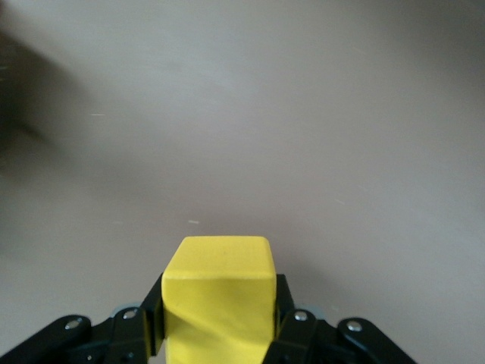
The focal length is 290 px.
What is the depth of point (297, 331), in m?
0.106
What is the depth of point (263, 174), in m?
0.374
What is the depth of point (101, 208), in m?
0.389
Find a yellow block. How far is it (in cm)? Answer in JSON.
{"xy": [220, 278], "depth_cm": 13.0}
